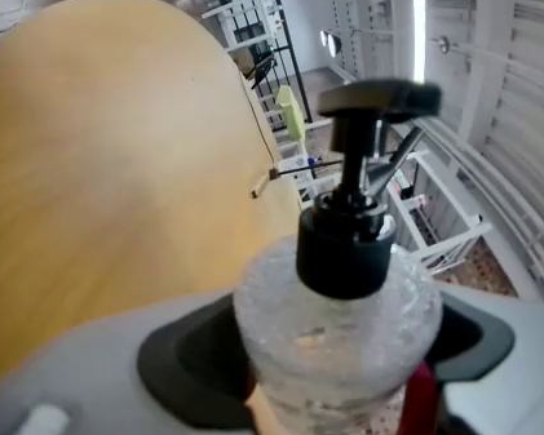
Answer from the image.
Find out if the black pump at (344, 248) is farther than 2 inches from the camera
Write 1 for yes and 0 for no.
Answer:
1
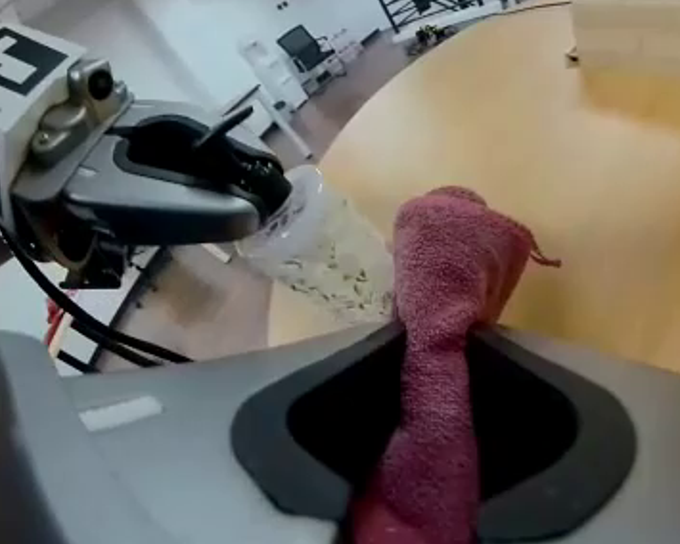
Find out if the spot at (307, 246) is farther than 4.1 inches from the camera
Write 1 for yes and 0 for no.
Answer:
1
